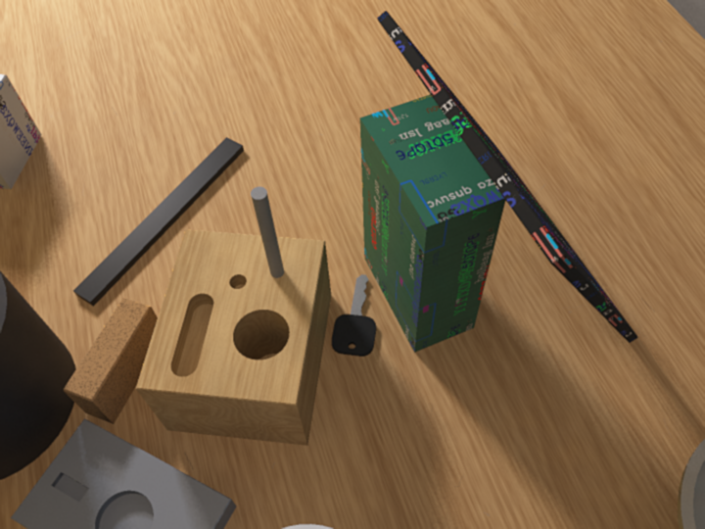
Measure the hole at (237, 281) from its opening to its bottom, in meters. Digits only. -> 0.01
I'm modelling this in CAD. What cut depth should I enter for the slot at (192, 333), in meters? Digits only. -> 0.01
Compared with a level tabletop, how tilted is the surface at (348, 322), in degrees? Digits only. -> 0
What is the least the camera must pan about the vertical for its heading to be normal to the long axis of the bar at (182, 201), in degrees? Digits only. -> 57
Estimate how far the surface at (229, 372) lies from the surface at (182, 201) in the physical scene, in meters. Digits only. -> 0.16
